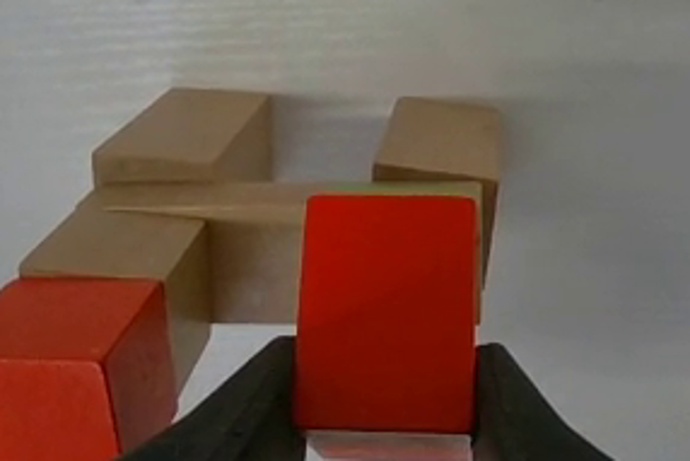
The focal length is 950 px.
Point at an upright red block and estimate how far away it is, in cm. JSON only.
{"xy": [387, 302], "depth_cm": 13.3}
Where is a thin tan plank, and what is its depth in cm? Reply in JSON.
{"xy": [211, 199], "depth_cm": 17.3}
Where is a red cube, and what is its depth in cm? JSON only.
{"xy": [54, 382], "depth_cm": 12.9}
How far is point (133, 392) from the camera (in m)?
0.139
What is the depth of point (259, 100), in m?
0.221
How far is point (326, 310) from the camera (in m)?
0.134
